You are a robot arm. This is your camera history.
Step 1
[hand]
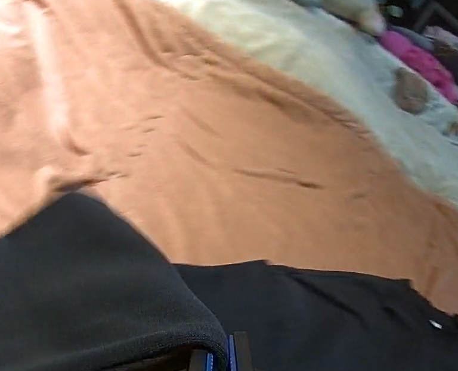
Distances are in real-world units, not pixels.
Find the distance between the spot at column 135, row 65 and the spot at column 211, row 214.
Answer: about 30.7 cm
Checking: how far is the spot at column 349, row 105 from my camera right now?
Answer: about 71.9 cm
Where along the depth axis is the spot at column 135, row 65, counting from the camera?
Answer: about 56.2 cm
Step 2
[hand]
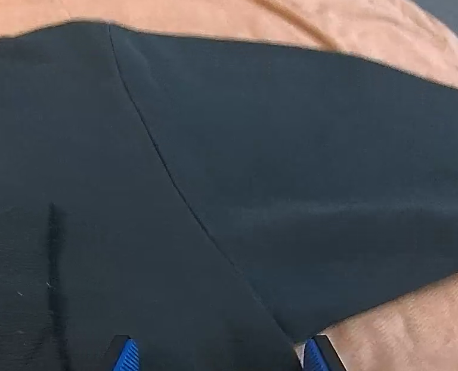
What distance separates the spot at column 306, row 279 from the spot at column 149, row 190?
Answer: about 7.5 cm
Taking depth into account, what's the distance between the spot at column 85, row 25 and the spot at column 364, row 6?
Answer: about 29.9 cm
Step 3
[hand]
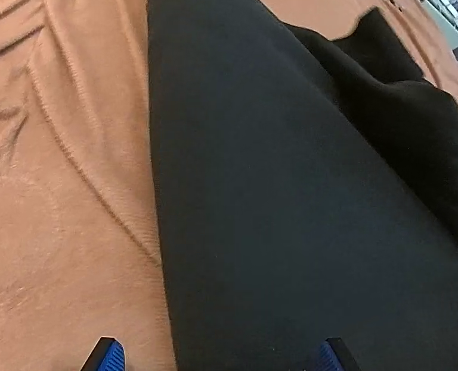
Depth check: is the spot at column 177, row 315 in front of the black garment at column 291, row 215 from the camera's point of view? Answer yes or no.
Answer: yes
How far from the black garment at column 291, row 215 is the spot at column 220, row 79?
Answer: about 7.3 cm
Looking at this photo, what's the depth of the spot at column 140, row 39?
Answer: about 22.4 cm
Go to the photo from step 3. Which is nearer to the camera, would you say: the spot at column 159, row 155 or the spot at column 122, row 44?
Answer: the spot at column 159, row 155
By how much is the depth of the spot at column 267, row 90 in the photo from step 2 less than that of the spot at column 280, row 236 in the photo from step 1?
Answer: 22.8 cm
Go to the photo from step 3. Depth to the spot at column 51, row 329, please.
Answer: about 12.5 cm
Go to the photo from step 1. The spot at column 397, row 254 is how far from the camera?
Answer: about 54.4 cm
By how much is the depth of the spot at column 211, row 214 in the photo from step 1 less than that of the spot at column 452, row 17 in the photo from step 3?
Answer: 88.1 cm
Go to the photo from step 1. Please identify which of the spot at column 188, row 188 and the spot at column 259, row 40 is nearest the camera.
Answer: the spot at column 188, row 188
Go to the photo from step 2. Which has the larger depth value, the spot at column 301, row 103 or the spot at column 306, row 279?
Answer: the spot at column 301, row 103
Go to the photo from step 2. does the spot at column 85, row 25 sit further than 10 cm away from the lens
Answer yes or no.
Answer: yes
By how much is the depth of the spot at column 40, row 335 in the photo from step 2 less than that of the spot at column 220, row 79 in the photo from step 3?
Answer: 6.2 cm
